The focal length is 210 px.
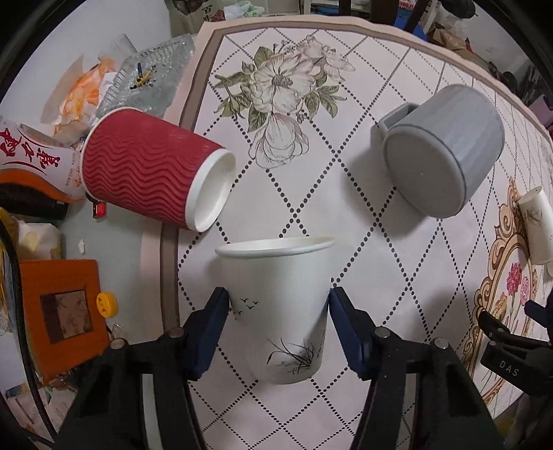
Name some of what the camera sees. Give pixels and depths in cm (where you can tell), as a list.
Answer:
- glass dish (152, 76)
- grey mug (442, 152): 8.7 cm
- red ribbed cup (152, 170): 10.8 cm

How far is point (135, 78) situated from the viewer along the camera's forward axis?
7.26 inches

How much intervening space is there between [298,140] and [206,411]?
286 mm

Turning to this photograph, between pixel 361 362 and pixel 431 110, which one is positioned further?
pixel 431 110

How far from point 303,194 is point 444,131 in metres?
0.12

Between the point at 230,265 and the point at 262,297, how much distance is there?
22 mm

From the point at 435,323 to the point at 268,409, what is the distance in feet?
0.59

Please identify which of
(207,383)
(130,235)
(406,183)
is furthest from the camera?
(130,235)

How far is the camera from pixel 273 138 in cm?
17.1

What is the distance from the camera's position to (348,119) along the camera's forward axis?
0.548ft

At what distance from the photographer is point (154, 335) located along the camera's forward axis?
0.555ft

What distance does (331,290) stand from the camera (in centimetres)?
11.4

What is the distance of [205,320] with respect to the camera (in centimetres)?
8.6

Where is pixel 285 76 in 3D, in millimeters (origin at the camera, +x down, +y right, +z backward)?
(-164, 8, -176)

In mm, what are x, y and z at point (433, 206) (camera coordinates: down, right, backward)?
(-21, 115, -126)

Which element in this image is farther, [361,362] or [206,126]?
[206,126]

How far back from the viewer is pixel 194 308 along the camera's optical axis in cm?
16.7

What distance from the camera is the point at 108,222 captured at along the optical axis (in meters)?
0.19
